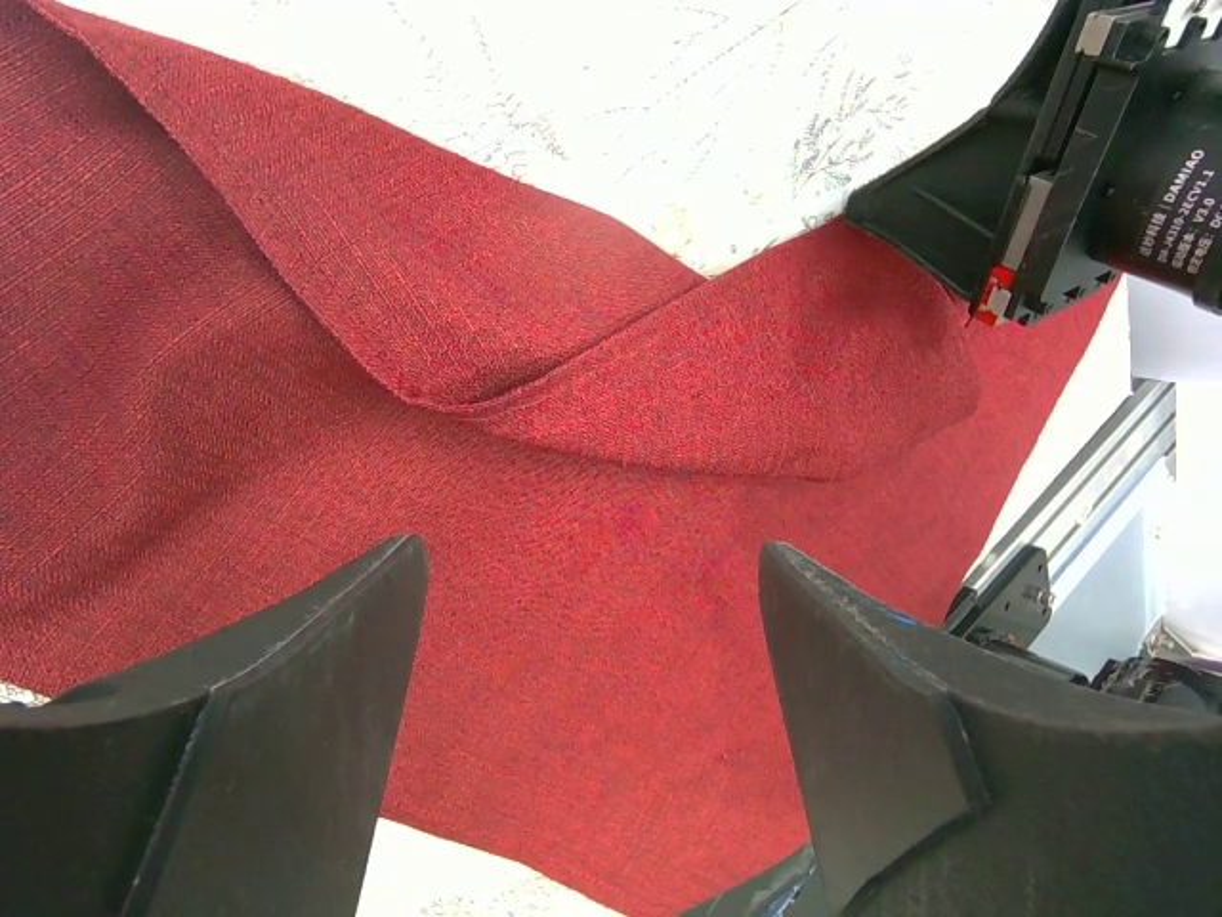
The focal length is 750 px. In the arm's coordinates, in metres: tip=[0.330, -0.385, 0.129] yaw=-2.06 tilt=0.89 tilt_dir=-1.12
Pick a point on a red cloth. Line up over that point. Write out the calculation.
Red cloth: at (302, 339)
Going straight down, the gripper lands at: (396, 470)
Error right in the picture ~ -0.025 m
Error up in the picture ~ 0.041 m
Picture right, in the arm's axes = (cos(yaw), sin(yaw)) = (cos(-2.06), sin(-2.06)) = (-0.470, -0.883)
Picture up, in the arm's axes = (-sin(yaw), cos(yaw)) = (0.883, -0.470)
Move = error right * picture right + error up * picture up = -0.025 * (-0.470, -0.883) + 0.041 * (0.883, -0.470) = (0.048, 0.003) m
Target = tip + move = (0.330, -0.385) + (0.048, 0.003) = (0.378, -0.382) m
Length of the move = sqrt(0.048**2 + 0.003**2) = 0.048 m
Already lined up (within 0.02 m)? 0.048 >= 0.02, so no
